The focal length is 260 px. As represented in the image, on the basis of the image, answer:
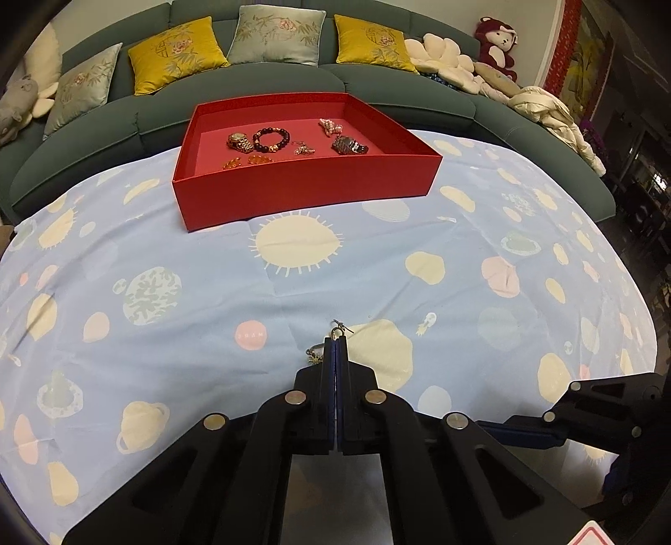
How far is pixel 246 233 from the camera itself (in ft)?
0.627

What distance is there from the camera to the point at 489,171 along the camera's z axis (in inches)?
13.44

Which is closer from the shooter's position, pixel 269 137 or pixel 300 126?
pixel 269 137

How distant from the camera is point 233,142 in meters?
0.270

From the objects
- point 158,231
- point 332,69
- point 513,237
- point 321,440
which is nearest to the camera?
point 321,440

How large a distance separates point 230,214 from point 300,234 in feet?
0.194

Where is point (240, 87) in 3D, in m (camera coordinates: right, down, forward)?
(-0.303, -0.609, 0.606)

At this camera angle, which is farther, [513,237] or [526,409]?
[513,237]

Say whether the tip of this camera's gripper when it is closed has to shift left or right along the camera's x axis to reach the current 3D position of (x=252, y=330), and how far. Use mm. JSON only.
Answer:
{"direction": "left", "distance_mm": 50}

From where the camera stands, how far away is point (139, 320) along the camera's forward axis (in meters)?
0.137

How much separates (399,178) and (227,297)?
0.590ft

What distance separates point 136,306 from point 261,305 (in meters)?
0.094

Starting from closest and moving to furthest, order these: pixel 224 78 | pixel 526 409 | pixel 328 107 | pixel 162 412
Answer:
pixel 162 412, pixel 526 409, pixel 328 107, pixel 224 78

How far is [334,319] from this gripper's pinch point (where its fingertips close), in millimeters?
30

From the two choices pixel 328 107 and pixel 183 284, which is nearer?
pixel 183 284

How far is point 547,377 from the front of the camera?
0.476ft

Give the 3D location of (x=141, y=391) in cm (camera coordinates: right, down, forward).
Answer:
(-11.5, 6.4, 11.1)

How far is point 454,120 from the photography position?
2.971ft

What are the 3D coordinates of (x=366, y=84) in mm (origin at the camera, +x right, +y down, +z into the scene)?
(106, -712, 739)

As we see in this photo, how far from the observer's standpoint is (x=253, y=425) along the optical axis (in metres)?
0.065

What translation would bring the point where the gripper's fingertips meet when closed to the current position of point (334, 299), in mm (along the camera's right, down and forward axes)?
(-2, -23, 35)

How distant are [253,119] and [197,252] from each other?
267 mm

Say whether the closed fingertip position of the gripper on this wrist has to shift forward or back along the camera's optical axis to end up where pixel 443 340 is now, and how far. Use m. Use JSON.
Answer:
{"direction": "forward", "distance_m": 0.027}

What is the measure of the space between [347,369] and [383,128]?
307 millimetres

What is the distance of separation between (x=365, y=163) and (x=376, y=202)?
46 millimetres

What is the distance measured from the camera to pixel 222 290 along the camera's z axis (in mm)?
160

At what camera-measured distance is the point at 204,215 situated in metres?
0.180
